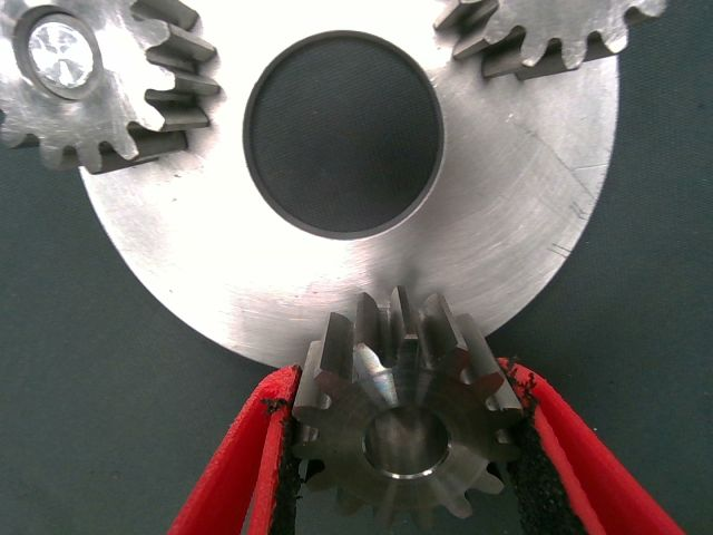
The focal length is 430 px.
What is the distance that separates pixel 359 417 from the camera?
76 mm

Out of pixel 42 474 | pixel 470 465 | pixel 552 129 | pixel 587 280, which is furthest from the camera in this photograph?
pixel 42 474

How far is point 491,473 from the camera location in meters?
0.082

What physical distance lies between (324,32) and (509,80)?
0.046 m

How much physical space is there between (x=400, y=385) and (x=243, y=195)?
66mm

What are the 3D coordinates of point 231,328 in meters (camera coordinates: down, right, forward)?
(0.019, -0.039, 0.125)

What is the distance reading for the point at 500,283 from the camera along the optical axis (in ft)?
0.395

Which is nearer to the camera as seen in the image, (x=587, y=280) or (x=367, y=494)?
(x=367, y=494)

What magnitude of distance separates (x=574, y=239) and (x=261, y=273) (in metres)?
0.086

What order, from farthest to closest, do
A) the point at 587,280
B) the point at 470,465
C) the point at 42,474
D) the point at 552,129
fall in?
the point at 42,474
the point at 587,280
the point at 552,129
the point at 470,465

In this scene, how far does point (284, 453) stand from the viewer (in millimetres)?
72

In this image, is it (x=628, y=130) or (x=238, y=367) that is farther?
(x=238, y=367)

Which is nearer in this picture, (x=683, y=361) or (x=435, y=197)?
(x=435, y=197)

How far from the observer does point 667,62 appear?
0.108 meters

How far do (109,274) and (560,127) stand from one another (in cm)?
13.1

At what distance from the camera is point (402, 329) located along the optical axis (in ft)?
0.254

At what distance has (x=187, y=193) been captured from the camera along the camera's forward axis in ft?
0.363

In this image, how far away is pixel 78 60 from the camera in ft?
0.252

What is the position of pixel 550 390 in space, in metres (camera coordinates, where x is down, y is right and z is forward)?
(0.024, 0.035, 0.078)

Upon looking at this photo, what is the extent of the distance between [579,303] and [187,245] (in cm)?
11.6

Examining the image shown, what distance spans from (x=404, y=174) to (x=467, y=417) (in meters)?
0.064

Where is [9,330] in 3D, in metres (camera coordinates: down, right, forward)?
(0.021, -0.110, 0.132)

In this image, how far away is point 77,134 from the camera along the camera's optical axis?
0.261 feet
